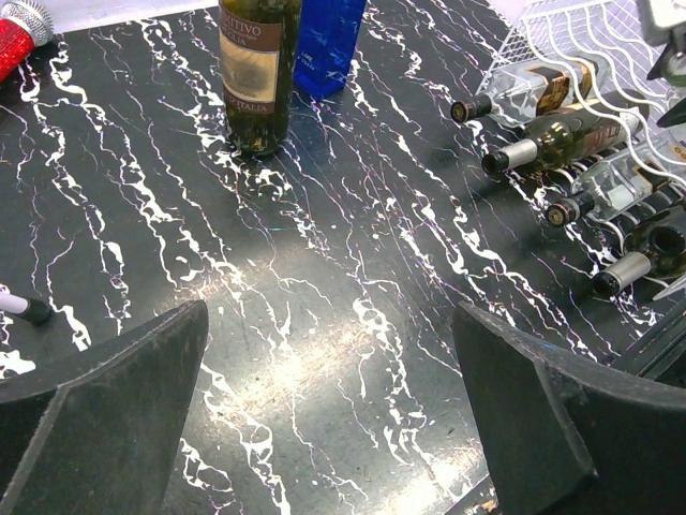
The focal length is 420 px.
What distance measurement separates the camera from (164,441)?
0.11m

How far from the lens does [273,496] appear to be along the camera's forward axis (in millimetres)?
340

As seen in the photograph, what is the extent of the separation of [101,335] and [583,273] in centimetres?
53.7

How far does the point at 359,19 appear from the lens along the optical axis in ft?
1.65

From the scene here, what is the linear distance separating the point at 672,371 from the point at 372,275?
0.36m

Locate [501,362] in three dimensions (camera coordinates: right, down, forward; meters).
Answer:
(0.043, 0.026, 0.108)

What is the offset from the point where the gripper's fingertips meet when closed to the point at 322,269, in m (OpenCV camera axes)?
(-0.012, -0.009, 0.298)

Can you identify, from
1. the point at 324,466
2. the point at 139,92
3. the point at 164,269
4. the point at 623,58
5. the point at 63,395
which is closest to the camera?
the point at 63,395

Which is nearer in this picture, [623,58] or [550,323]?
[550,323]

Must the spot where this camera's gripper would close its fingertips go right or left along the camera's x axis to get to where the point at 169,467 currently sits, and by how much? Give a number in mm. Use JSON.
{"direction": "left", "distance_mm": 45}

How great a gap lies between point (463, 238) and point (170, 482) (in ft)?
1.28

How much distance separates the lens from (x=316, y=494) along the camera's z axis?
0.35 meters

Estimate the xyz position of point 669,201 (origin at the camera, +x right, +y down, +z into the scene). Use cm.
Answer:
(48.0, -8.6, 59.5)

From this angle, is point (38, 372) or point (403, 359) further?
point (403, 359)

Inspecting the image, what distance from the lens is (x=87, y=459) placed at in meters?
0.08

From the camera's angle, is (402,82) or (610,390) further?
(402,82)

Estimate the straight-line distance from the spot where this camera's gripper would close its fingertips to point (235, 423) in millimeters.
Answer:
258

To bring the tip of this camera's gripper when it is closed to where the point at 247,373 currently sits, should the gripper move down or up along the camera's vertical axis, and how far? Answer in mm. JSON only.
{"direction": "down", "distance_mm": 84}

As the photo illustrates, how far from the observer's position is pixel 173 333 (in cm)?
11.8

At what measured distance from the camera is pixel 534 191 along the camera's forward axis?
0.56 m

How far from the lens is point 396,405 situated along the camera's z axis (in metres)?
0.39

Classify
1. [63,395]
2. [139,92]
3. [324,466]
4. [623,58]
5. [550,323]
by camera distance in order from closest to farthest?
[63,395]
[324,466]
[550,323]
[139,92]
[623,58]

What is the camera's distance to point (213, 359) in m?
0.38

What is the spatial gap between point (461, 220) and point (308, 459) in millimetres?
324

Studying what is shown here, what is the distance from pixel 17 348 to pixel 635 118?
758 millimetres

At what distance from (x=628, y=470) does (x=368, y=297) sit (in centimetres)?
37.9

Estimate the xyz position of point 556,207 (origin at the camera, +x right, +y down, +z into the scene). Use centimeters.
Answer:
(25.3, -6.1, 47.7)
